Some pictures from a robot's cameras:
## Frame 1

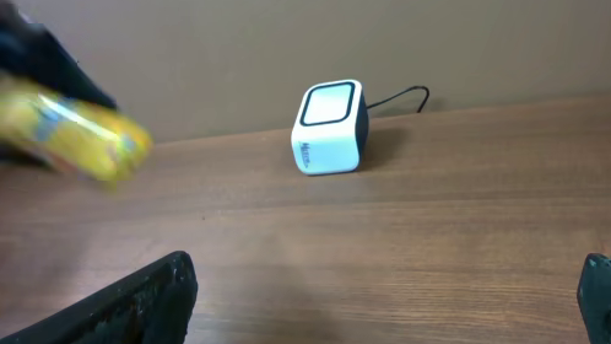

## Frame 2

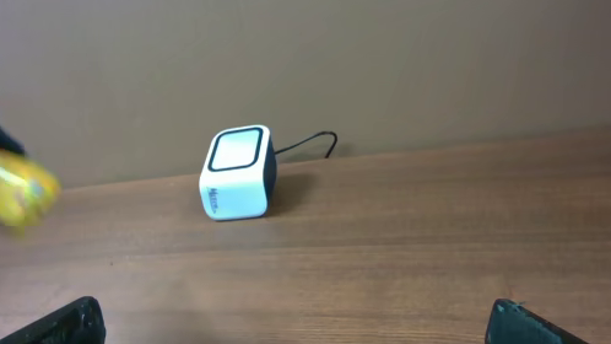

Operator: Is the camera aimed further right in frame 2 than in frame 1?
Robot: yes
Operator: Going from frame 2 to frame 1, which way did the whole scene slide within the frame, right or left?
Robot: right
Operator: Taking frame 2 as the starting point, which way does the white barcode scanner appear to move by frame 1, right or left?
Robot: right
